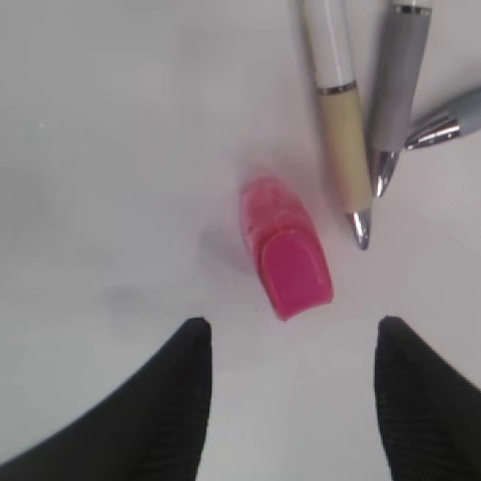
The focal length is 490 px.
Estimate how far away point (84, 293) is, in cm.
15.8
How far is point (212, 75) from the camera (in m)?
0.14
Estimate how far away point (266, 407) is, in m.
0.19
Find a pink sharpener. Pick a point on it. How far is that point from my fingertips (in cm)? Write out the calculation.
Where the fingertips would meet: pixel (296, 353), depth: about 12.0 cm
Pink sharpener: pixel (280, 232), depth: about 12.7 cm
Ahead = object depth - fingertip depth = 12.7 - 12.0 = 0.7 cm
Right of the fingertips: about -0.4 cm
Down from the fingertips: about -2.9 cm
Distance = sqrt(ahead^2 + right^2 + down^2) = sqrt(0.7^2 + (-0.4)^2 + (-2.9)^2) = 3.0 cm
